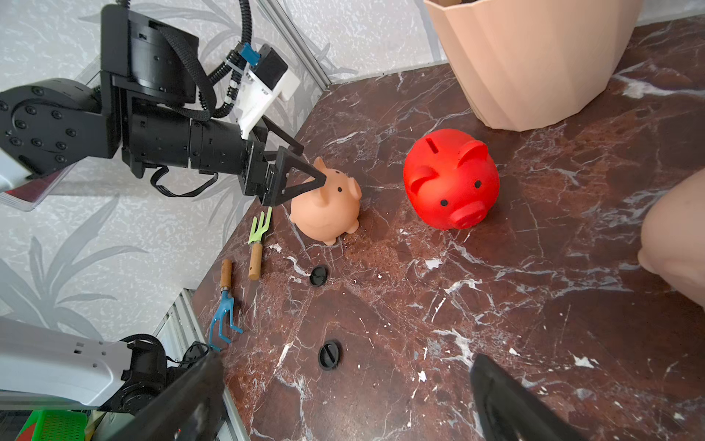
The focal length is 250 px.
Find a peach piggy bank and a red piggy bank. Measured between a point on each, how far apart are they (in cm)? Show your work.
Peach piggy bank: at (326, 208), depth ≈ 37.7 cm
Red piggy bank: at (451, 176), depth ≈ 25.9 cm
Offset across the image ≈ 14.1 cm
Depth offset = 37.7 - 25.9 = 11.8 cm
Total distance = sqrt(offset across the image^2 + depth offset^2) = sqrt(14.1^2 + 11.8^2) = 18.4 cm
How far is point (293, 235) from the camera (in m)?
0.529
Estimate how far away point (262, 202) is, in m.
0.299
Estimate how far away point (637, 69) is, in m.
0.293
